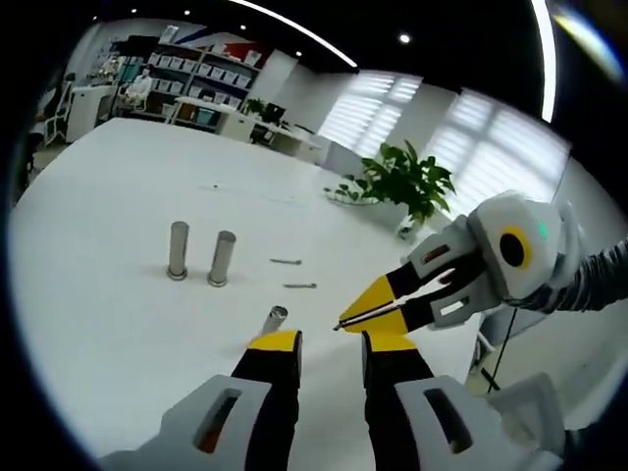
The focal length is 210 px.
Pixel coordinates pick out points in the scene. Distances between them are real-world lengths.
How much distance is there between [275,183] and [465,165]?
2.459 metres

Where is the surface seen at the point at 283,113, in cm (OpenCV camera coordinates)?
(-78.5, -227.1, 315.9)

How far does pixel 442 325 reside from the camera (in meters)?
0.130

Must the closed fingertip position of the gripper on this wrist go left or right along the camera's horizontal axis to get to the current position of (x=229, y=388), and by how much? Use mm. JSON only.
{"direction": "left", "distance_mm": 35}

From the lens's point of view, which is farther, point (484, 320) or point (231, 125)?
point (231, 125)

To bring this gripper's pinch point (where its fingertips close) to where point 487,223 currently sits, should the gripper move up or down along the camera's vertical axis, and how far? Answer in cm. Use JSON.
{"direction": "up", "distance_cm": 7.0}

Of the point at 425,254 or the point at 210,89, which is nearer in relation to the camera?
the point at 425,254

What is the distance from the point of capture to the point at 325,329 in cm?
24.6

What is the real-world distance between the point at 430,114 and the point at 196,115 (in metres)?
4.379

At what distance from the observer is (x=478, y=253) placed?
136 mm

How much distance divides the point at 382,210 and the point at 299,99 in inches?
214.07

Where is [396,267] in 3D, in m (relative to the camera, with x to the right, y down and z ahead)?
(0.190, 0.074, 0.540)

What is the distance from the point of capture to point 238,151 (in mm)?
715

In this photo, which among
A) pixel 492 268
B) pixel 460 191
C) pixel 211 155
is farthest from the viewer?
pixel 460 191

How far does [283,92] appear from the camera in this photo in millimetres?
4271

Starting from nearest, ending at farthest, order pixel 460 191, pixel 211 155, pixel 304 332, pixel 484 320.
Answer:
pixel 304 332 → pixel 211 155 → pixel 484 320 → pixel 460 191

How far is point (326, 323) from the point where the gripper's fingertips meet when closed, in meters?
0.150

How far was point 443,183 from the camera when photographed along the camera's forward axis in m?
0.732

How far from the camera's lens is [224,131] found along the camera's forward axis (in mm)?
2130

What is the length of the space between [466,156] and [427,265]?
8.895 feet

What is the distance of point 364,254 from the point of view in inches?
19.72

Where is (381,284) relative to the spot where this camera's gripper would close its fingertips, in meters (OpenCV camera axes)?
(0.036, -0.026, 0.031)

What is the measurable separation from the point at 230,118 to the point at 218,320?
8.930 feet

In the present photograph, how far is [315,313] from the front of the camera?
0.262m

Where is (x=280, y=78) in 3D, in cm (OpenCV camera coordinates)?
(-118.3, -409.6, 396.3)

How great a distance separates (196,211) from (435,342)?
0.499 metres

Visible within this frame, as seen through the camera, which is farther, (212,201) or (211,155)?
(211,155)
